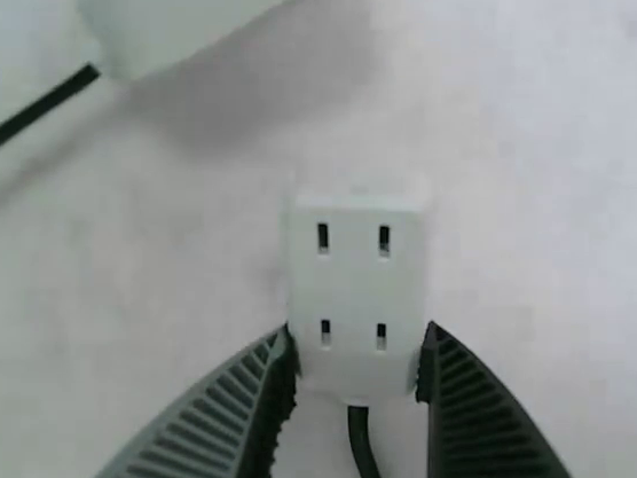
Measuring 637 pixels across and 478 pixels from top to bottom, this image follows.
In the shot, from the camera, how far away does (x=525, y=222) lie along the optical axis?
0.110 m

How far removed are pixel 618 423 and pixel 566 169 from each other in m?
0.071

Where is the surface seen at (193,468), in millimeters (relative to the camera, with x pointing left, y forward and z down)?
(22, 90, 39)

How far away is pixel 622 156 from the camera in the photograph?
0.340ft

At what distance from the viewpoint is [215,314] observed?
11.7 cm

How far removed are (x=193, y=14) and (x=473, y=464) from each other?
89 mm

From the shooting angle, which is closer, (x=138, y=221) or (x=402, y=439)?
(x=138, y=221)

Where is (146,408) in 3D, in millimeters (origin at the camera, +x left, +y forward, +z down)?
(43, 130, 42)

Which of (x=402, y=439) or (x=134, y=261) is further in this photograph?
(x=402, y=439)

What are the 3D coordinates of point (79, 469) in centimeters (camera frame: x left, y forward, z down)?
(6.4, 13.9, 6.2)

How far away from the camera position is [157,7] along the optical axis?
9.0 cm

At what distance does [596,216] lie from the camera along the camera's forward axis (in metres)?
0.109

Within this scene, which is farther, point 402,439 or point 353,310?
point 402,439

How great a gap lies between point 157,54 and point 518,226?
7.9 cm

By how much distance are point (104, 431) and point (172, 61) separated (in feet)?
0.309

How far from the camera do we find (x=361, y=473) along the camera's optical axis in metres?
0.140

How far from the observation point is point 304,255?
0.347 ft

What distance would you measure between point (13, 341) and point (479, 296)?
0.352ft

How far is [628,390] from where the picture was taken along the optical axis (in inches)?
5.02

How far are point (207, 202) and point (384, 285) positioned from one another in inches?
1.56

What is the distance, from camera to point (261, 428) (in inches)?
3.83
